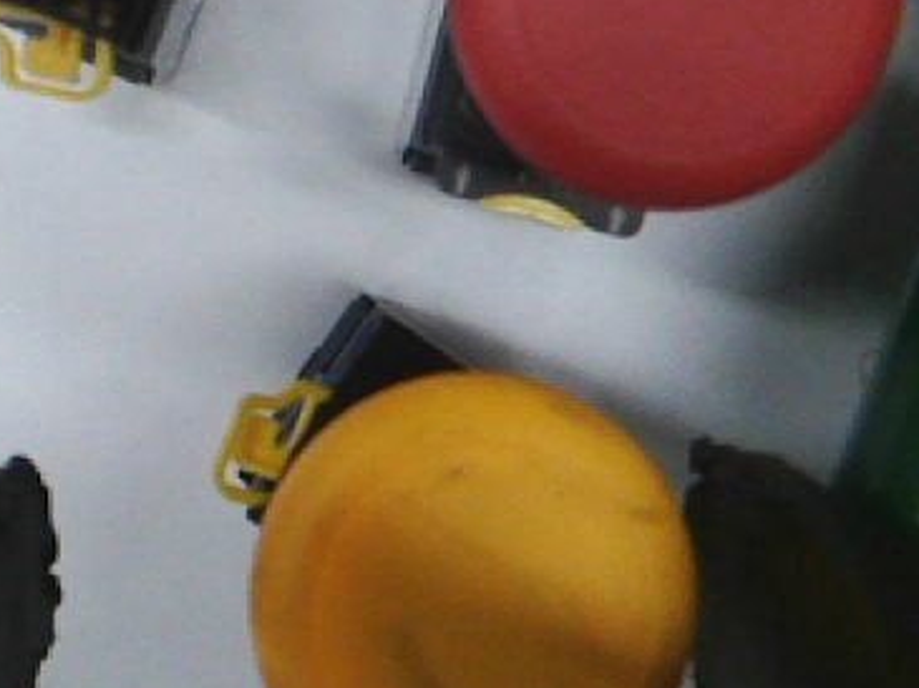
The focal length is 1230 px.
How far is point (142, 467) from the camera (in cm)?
17.7
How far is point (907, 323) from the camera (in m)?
0.121
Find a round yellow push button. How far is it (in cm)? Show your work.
Pixel: (477, 588)
Edges: (253, 598), (693, 598)
Apparent size = 693 - 253 = 440 px
Real size: about 3.7 cm
Distance from the camera = focal length * real size / apparent size = 1230 * 3.7 / 440 = 10.3 cm
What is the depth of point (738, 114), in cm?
10.3
